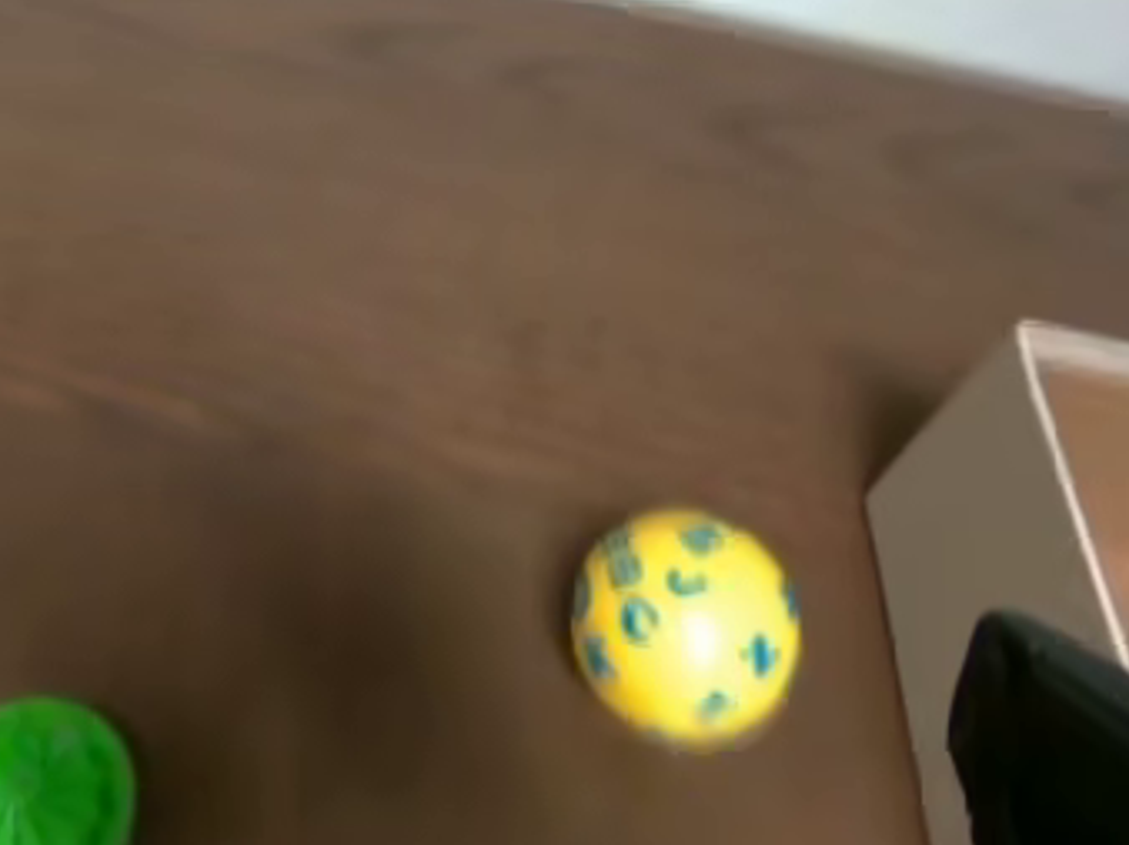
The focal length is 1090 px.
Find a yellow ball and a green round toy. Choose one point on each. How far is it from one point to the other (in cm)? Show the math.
Yellow ball: at (686, 616), depth ≈ 29.4 cm
Green round toy: at (25, 796), depth ≈ 26.5 cm
Gap in the image plane ≈ 17.3 cm
Depth gap = 29.4 − 26.5 = 2.9 cm
Distance = √(gap in the image plane² + depth gap²) = √(17.3² + 2.9²) = 17.5 cm
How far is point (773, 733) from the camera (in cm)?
34.1
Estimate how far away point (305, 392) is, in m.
0.397
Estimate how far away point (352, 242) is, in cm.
45.2
